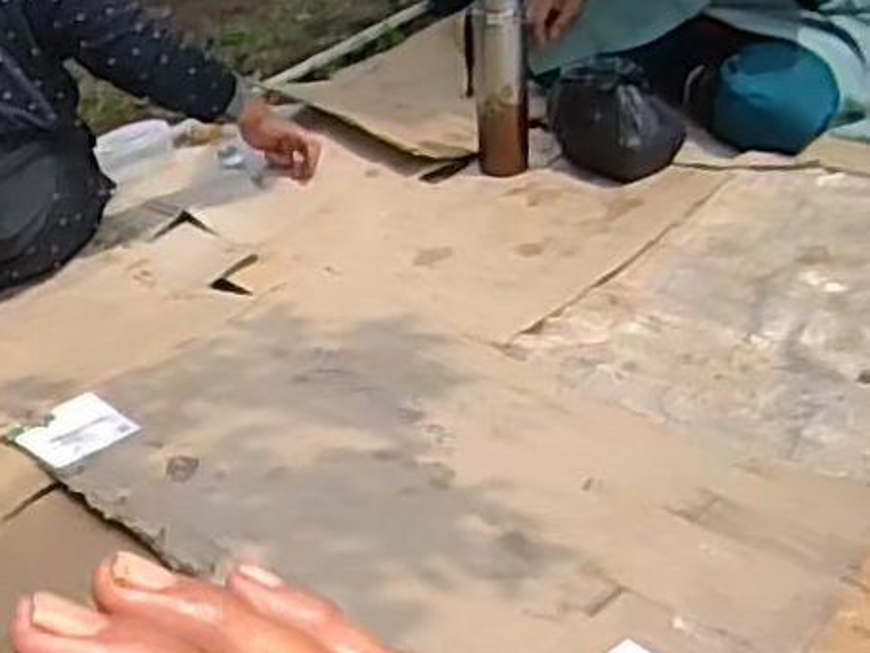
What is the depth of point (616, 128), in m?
1.722
